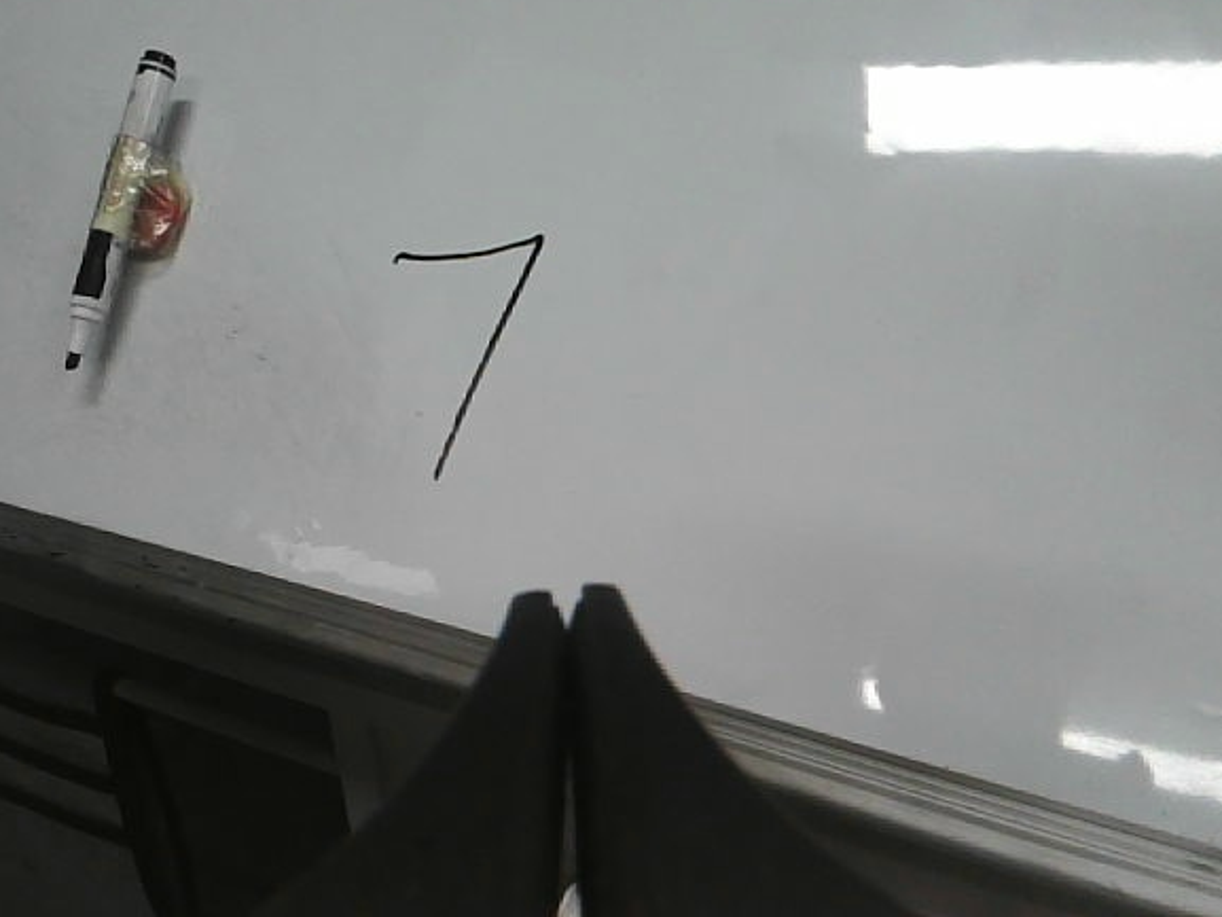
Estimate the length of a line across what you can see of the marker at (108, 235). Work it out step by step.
Physical size ≈ 13.8 cm
Endpoints: (73, 368), (159, 51)
Size in pixels = √((159 - 73)² + (368 - 51)²) = 328 px
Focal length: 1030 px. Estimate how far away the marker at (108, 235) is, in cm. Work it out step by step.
Depth = focal length × physical size / size in pixels = 1030 × 13.8 / 328 = 43.3 cm
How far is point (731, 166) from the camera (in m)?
0.353
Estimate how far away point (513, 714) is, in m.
0.086
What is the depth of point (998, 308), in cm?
30.8
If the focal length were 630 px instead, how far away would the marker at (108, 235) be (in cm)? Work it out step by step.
Depth = focal length × physical size / size in pixels = 630 × 13.8 / 328 = 26.5 cm
